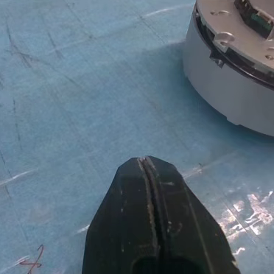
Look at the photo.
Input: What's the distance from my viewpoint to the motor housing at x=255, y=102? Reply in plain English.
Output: From the lens, the motor housing at x=255, y=102 is about 12.3 cm away.
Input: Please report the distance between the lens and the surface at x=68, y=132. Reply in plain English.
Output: The camera sees the surface at x=68, y=132 at a depth of 13.3 cm.
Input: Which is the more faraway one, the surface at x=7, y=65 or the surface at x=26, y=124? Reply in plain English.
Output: From the camera's viewpoint, the farther of the surface at x=7, y=65 and the surface at x=26, y=124 is the surface at x=7, y=65.
